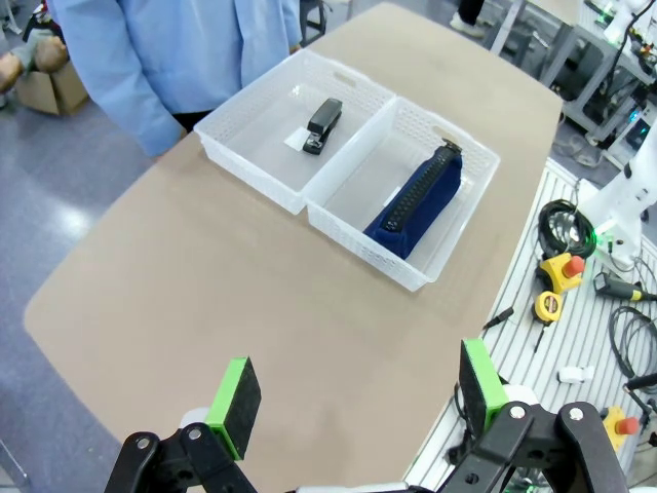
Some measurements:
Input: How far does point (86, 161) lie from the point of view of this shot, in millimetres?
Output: Its depth is about 1629 mm.
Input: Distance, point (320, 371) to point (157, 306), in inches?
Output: Looks like 9.7 in.
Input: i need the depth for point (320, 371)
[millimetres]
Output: It's about 480 mm away.
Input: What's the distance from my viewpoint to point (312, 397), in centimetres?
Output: I'd estimate 46.3 cm.
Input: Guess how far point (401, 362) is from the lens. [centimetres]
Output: Estimated at 49.6 cm.
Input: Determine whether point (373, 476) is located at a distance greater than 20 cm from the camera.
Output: Yes.
